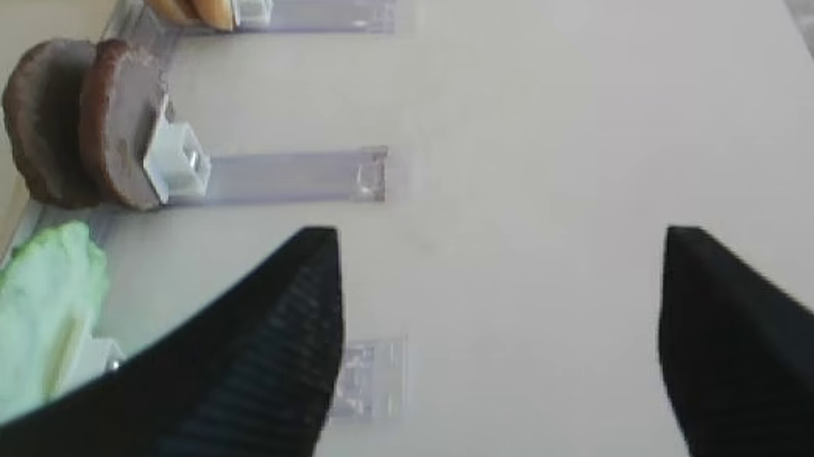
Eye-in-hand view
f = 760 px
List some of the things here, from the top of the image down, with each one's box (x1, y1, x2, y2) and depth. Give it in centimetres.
brown burger patty: [2, 39, 100, 209]; 37.3 cm
brown burger patty: [80, 39, 167, 211]; 38.3 cm
green lettuce: [0, 221, 109, 423]; 30.9 cm

